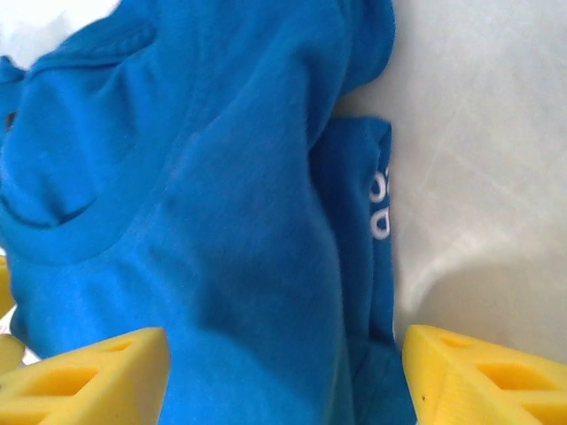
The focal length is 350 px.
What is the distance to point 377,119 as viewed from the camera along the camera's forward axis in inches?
3.40

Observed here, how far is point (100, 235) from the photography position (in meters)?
0.122

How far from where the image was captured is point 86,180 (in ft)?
0.400

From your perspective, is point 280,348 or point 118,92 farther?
point 118,92

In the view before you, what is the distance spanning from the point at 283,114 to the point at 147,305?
3.04 inches

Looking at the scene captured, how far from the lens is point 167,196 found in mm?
99

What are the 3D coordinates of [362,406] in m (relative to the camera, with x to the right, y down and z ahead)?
(0.023, 0.053, 0.095)

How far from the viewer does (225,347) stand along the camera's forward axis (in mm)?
92

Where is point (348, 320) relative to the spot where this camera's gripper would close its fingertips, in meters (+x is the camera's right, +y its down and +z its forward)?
(0.017, -0.006, 0.001)

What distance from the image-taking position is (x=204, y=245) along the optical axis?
0.092 metres

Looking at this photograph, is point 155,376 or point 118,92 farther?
point 118,92

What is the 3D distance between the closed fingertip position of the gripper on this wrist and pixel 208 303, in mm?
23

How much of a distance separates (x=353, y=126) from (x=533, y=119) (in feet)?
0.123

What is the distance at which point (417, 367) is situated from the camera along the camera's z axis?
8.4cm

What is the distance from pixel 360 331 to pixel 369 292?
0.011 metres

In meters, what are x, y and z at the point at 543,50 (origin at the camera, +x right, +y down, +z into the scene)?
(0.050, -0.031, 0.066)

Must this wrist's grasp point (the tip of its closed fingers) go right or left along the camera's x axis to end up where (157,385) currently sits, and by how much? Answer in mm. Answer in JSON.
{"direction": "left", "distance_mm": 32}

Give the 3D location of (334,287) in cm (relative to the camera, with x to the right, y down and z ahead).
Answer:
(1.3, 1.7, 8.1)

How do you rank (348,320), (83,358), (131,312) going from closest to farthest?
(83,358), (348,320), (131,312)

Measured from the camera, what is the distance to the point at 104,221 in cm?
12.0

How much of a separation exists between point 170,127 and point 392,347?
8.8cm

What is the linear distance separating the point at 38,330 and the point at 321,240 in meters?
0.146

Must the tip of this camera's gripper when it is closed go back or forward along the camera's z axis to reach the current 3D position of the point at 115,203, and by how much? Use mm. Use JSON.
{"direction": "forward", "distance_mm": 23}

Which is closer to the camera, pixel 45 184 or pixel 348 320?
pixel 348 320

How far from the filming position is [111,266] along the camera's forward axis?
0.401ft

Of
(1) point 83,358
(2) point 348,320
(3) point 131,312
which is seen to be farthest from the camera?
(3) point 131,312

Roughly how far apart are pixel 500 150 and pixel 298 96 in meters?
0.046
